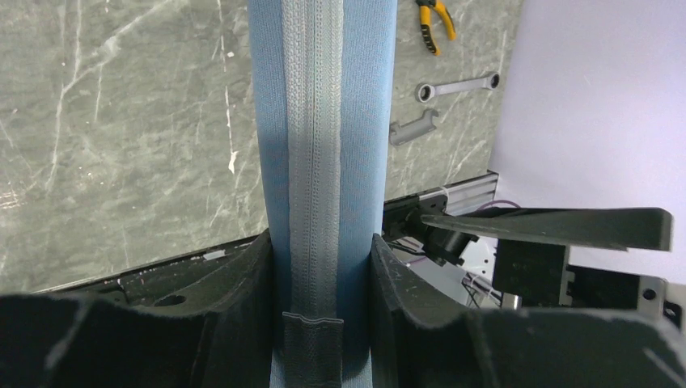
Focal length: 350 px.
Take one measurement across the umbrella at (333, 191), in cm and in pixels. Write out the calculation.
Physical size: about 3.8 cm
Opposite edges: (264, 191), (383, 191)
Size in pixels = 383 - 264 = 119 px
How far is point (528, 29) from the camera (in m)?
0.716
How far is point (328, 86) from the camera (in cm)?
9.5
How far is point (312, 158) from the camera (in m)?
0.100
